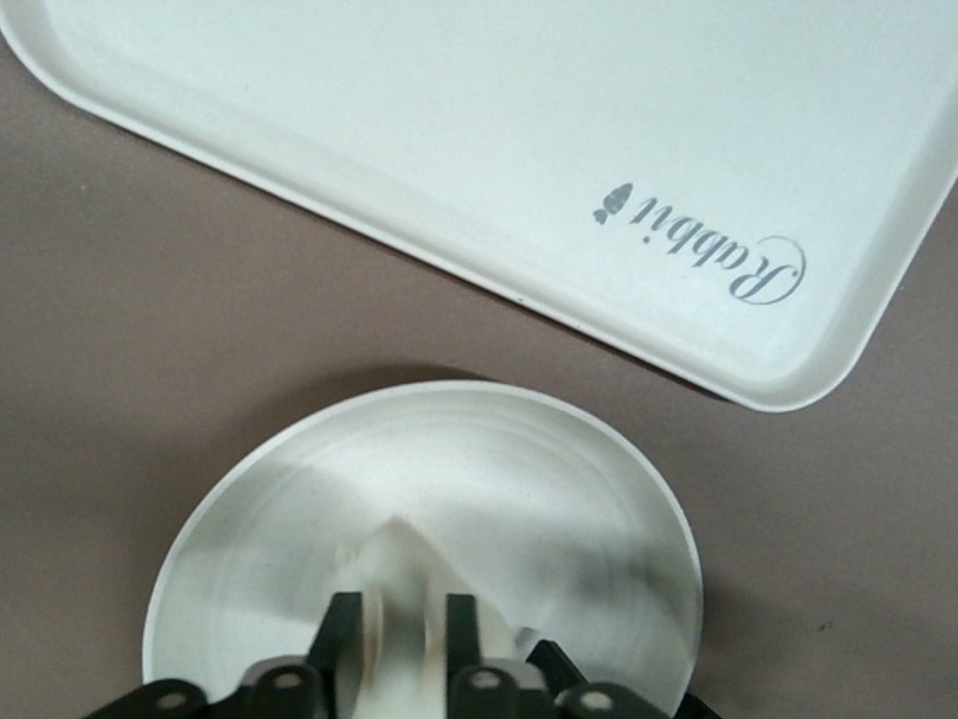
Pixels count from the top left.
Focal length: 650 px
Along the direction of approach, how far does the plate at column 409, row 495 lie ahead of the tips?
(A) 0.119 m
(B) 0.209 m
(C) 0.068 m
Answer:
(C)
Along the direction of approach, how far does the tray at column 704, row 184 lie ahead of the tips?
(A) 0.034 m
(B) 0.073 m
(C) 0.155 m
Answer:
(B)
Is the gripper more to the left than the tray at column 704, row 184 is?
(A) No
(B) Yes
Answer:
(B)
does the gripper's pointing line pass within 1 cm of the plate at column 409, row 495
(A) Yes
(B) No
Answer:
(B)
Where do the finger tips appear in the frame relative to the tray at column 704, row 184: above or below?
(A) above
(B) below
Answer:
(B)
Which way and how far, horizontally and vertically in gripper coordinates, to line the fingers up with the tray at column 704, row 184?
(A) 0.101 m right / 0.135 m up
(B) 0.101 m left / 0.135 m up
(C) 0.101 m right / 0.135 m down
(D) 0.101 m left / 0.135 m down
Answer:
(A)
